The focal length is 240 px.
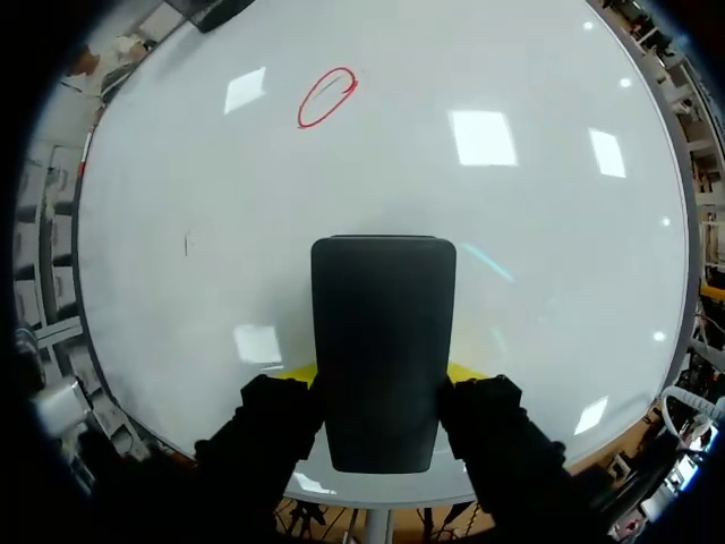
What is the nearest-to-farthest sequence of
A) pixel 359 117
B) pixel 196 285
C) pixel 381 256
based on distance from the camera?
pixel 381 256 < pixel 359 117 < pixel 196 285

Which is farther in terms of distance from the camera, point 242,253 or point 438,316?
point 242,253

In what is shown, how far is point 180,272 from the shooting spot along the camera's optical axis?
121mm

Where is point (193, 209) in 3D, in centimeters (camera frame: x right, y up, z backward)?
(-11.6, 4.0, -11.5)

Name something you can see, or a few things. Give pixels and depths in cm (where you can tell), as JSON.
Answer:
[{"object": "eraser", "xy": [384, 341], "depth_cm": 8.0}, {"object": "ring", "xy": [326, 99]}]

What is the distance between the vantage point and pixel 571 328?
101 mm

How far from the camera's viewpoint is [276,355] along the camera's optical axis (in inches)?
4.71

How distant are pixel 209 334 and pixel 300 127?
0.137m

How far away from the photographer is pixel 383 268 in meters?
0.077

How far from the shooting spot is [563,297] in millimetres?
99

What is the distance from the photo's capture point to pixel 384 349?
80mm

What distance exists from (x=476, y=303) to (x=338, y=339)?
0.216 feet

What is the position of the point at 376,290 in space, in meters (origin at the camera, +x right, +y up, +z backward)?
(0.000, -0.006, -0.078)

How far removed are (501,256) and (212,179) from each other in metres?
0.165

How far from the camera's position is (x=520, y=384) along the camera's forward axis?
0.355 feet

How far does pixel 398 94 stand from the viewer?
96 millimetres

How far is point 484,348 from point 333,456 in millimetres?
90

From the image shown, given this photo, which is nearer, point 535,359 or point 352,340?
point 352,340
